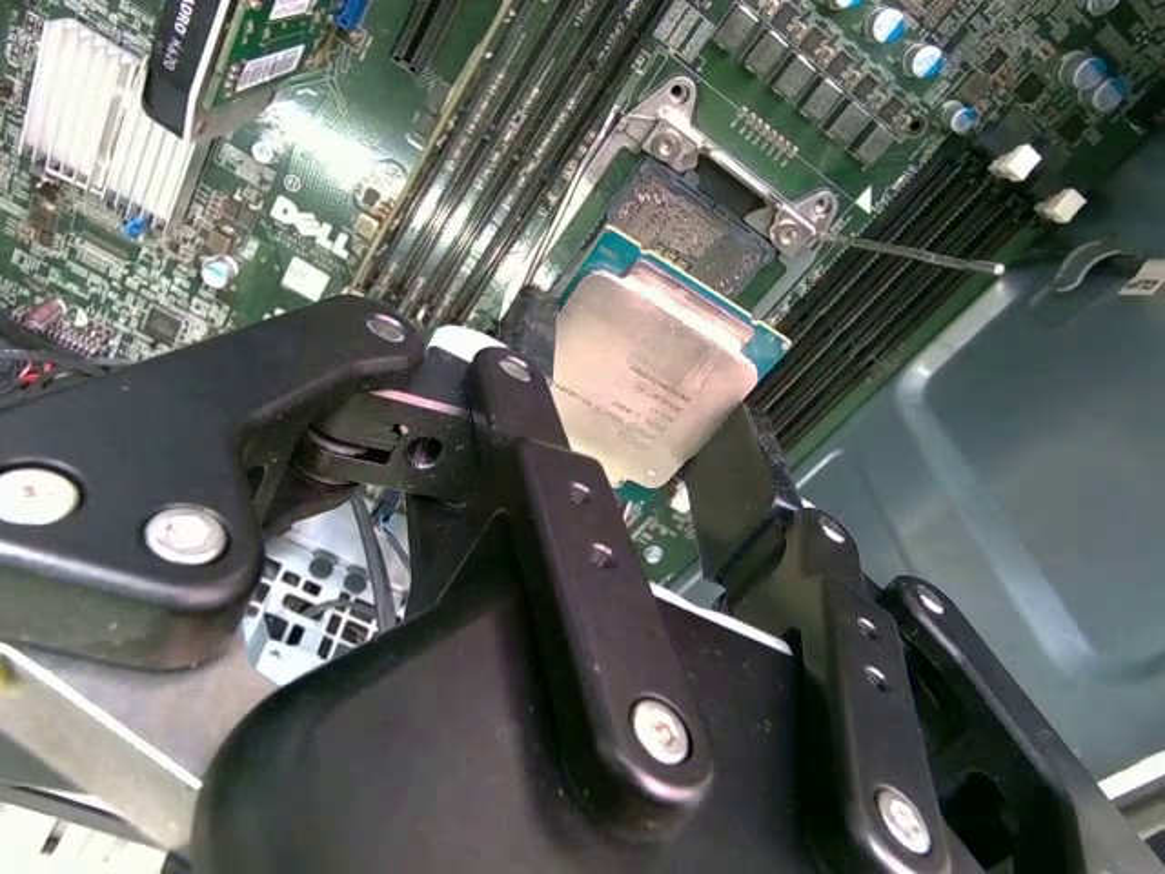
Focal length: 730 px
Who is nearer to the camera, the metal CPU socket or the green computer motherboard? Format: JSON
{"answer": "metal CPU socket"}
